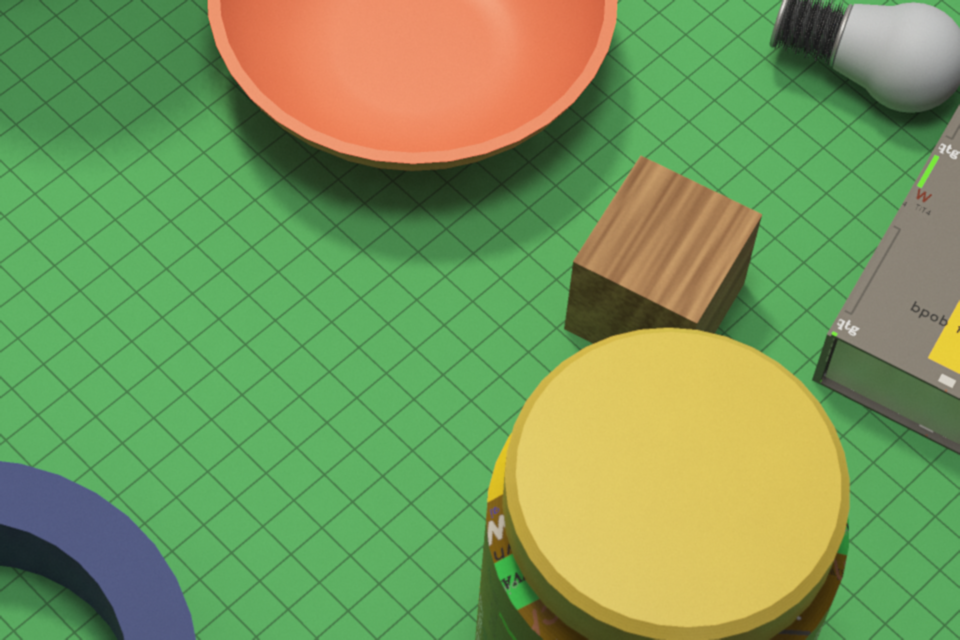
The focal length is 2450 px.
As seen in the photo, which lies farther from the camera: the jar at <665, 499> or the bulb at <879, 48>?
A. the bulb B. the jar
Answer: A.
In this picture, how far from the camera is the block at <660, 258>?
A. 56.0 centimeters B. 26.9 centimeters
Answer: A.
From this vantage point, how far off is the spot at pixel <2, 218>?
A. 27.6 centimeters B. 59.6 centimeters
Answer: B.
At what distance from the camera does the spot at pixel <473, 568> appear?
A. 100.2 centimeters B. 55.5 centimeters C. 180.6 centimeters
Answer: B.
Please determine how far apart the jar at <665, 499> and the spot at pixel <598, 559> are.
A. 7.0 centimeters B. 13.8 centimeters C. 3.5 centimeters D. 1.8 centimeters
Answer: D.
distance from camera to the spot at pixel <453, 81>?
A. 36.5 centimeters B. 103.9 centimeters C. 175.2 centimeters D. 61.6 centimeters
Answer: D.
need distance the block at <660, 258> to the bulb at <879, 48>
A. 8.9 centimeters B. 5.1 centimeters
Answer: A.
